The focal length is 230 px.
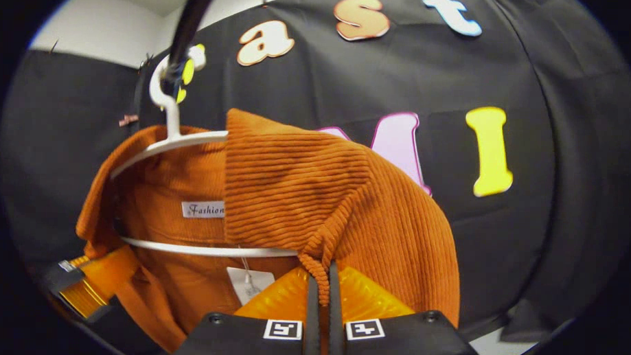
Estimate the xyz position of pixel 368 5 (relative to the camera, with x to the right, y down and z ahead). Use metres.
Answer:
(0.195, -0.736, 0.570)

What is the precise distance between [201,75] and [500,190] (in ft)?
3.99

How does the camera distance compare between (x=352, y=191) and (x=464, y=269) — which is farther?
(x=464, y=269)

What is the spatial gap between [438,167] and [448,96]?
0.835 feet

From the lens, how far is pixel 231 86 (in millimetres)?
709

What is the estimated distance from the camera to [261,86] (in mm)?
684

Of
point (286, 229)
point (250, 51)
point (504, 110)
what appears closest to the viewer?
point (286, 229)

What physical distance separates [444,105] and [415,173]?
0.840 feet

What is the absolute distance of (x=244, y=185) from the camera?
4.69 inches

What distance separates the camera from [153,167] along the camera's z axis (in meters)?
0.15

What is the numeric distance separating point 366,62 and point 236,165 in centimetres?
66.0

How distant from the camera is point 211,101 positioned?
2.401 ft

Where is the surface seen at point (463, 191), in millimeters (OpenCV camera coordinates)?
(444, 55, 555)

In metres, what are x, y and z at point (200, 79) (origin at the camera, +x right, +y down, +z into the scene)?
(-0.487, -0.448, 0.741)

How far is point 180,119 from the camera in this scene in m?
0.77

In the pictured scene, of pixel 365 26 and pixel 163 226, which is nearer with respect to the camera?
pixel 163 226

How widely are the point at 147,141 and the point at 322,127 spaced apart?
55.2 cm

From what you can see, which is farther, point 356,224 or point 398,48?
point 398,48

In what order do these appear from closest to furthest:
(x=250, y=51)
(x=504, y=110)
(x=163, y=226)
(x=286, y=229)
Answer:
1. (x=286, y=229)
2. (x=163, y=226)
3. (x=504, y=110)
4. (x=250, y=51)

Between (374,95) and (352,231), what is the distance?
58.3cm

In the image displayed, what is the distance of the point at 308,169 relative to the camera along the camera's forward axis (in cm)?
13.0

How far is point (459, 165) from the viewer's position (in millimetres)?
552

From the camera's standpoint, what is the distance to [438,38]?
52.3 centimetres
